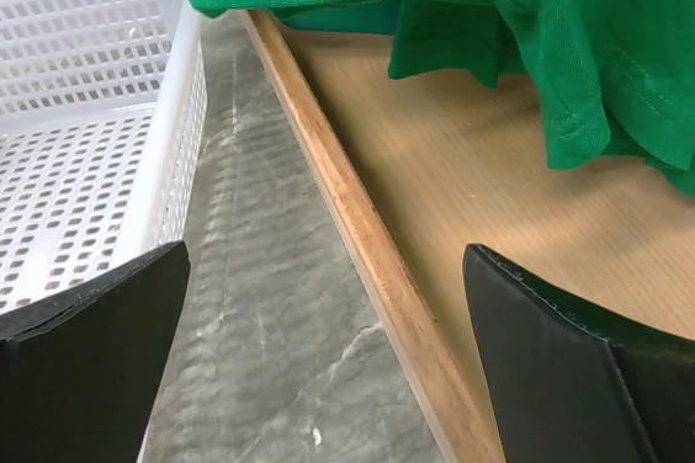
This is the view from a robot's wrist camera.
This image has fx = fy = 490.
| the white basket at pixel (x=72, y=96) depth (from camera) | 38.2 cm |
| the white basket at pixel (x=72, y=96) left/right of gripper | Left |
